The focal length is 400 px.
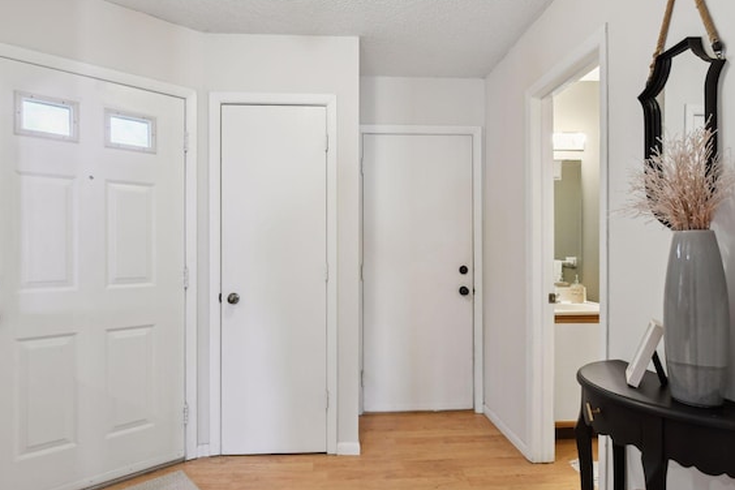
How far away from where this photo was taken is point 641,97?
1437 millimetres

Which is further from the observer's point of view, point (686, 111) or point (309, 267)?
point (309, 267)

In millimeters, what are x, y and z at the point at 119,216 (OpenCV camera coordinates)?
(-1316, -148, 2057)

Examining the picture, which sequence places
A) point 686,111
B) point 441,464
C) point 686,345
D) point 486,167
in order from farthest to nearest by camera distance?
point 486,167 > point 441,464 > point 686,111 > point 686,345

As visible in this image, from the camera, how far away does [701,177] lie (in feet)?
3.67

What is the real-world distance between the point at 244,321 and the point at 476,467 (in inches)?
61.7

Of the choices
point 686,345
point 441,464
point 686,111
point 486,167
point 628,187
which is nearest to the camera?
point 686,345

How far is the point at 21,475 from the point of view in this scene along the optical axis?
5.81ft

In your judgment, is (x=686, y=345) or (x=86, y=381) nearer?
(x=686, y=345)

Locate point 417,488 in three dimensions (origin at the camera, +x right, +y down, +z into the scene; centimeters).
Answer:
(26, 125, 204)

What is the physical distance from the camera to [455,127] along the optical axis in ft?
9.88

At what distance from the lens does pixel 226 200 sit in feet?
7.60

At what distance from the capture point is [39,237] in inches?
72.1

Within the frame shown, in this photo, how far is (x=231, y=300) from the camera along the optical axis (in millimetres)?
2301

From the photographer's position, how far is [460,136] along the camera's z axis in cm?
303

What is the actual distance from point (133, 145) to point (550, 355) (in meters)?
2.62

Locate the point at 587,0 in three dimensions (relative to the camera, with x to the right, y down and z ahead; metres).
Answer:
(0.97, -1.08, 1.80)

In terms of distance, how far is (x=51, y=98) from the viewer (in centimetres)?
187

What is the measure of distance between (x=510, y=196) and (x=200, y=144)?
1952mm

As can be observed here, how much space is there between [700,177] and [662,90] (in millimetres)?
437

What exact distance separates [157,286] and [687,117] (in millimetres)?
2433

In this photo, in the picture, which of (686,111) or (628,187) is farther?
(628,187)

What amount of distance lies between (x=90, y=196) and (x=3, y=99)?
525mm
